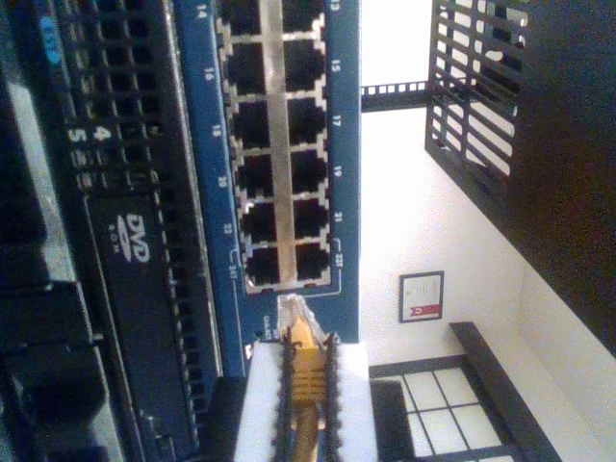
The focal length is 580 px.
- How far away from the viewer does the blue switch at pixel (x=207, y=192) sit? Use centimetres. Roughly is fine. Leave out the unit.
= 16
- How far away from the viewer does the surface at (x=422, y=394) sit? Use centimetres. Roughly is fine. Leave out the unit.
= 404
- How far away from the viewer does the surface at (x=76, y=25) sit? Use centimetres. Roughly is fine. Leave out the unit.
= 12
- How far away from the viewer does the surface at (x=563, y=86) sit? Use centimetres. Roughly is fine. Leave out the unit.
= 33
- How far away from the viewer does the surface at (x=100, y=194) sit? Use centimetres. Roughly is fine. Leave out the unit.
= 14
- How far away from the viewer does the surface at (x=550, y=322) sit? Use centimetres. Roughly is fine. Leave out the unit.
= 390
